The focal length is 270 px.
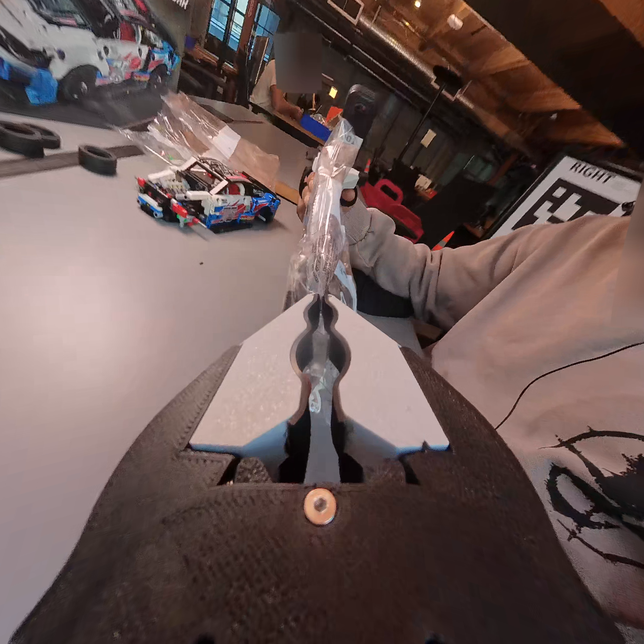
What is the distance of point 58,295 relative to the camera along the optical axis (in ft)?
0.746

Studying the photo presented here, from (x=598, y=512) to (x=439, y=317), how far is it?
350mm

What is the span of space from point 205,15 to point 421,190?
437.2cm

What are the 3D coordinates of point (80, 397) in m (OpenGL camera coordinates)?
(-0.163, -0.051, -0.182)

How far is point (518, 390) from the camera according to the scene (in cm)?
29.9

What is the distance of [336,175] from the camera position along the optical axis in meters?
0.202

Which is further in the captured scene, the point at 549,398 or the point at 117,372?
the point at 549,398

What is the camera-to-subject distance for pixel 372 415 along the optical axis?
72 mm

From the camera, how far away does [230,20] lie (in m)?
3.601

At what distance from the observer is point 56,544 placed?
0.133m

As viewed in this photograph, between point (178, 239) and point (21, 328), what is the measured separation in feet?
0.679

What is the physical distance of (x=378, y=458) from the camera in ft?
0.219

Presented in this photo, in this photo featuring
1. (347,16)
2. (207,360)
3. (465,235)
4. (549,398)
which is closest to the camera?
(207,360)

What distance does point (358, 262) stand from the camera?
48.7 centimetres

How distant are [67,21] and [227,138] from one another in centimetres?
26.0

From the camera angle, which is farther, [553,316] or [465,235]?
[465,235]

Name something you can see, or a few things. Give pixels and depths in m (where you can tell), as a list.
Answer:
- clear plastic bag [324, 223]
- grey table [104, 313]: 0.235 m
- partly built lego car [205, 198]: 0.397 m

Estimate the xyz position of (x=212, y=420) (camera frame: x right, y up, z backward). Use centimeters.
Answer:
(-2.8, -2.6, -7.0)
